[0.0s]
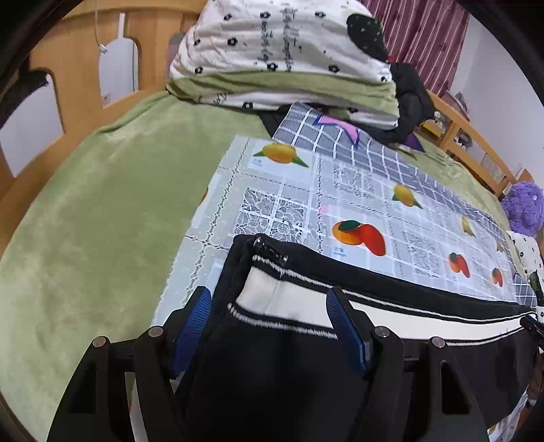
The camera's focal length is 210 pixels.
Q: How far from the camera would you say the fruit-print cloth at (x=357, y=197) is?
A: 30.1cm.
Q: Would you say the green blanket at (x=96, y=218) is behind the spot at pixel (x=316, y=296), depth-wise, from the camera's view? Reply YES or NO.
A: YES
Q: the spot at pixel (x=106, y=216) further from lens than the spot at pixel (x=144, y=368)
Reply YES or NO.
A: YES
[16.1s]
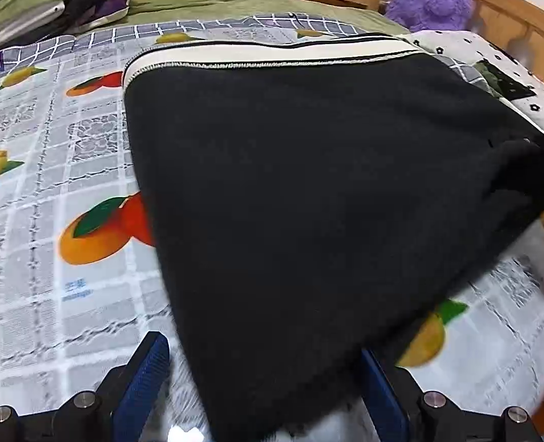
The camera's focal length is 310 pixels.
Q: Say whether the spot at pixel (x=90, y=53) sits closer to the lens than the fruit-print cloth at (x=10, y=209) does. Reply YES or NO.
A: NO
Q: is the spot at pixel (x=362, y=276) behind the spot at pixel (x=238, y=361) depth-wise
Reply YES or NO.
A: YES
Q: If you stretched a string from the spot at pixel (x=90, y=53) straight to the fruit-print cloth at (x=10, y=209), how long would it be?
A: Around 32.6cm, point to point.
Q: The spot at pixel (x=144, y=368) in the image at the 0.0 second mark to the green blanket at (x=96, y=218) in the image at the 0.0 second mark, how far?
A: The distance is about 23.5cm.
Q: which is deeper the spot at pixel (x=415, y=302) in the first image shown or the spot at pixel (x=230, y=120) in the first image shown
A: That would be the spot at pixel (x=230, y=120) in the first image shown.
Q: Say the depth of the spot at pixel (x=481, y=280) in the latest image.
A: Its depth is about 17.7cm.
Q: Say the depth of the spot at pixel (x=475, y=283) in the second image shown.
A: Around 17.4cm.
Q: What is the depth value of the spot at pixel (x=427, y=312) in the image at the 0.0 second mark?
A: Roughly 19.0cm from the viewpoint.
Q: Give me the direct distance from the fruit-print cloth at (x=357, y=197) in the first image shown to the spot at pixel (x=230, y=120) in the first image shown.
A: Just about 31.1cm.
